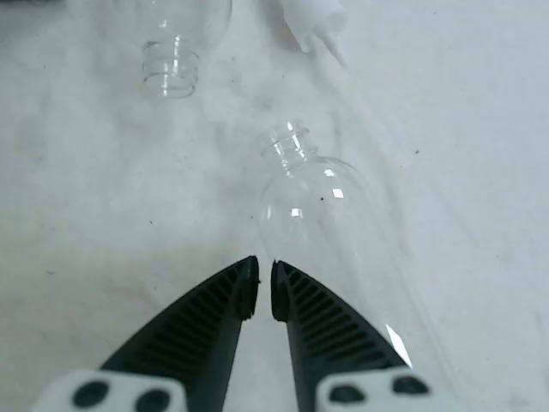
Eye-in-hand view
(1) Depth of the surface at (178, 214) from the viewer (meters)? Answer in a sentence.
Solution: The z-distance from the camera to the surface at (178, 214) is 0.16 meters.
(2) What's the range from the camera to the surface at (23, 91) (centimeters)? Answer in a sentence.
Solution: The surface at (23, 91) is at a depth of 14 centimeters.
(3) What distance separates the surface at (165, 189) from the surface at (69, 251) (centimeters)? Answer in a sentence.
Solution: A string stretched from the surface at (165, 189) to the surface at (69, 251) would measure 4 centimeters.
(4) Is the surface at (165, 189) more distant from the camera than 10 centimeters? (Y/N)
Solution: Y
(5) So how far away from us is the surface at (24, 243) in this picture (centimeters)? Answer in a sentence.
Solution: The camera is separated from the surface at (24, 243) by 14 centimeters.
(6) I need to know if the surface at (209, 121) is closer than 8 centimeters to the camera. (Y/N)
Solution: N
